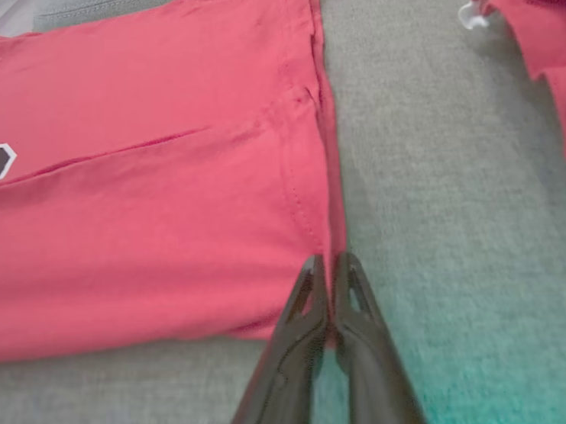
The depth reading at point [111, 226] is 14 cm.
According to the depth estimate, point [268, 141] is 14 cm from the camera.
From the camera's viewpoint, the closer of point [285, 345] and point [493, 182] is point [285, 345].
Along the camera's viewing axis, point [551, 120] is 12 cm out.
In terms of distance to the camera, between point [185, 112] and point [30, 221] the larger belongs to point [185, 112].
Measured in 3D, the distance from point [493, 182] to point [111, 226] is 13 cm.
